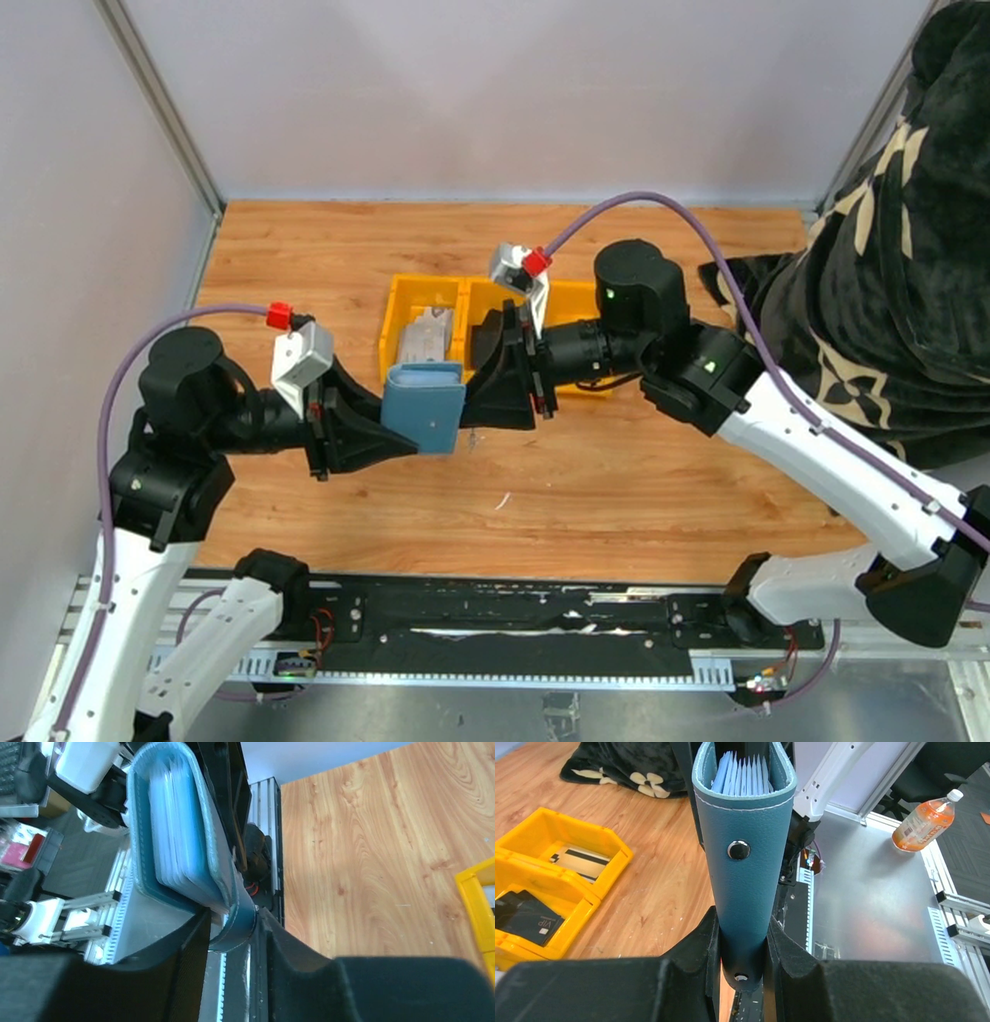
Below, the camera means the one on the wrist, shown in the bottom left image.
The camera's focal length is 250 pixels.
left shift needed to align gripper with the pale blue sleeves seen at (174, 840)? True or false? True.
